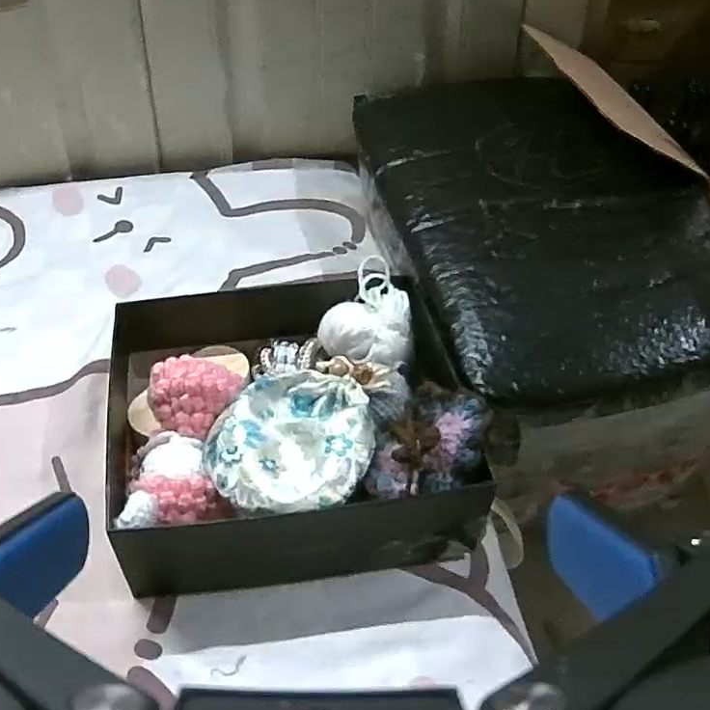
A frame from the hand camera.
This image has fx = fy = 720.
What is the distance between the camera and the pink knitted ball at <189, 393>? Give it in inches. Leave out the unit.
15.0
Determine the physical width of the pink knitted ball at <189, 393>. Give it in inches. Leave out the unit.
1.7
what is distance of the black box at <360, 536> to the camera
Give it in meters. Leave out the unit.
0.350
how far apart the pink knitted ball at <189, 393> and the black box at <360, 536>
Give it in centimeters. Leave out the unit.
11.9
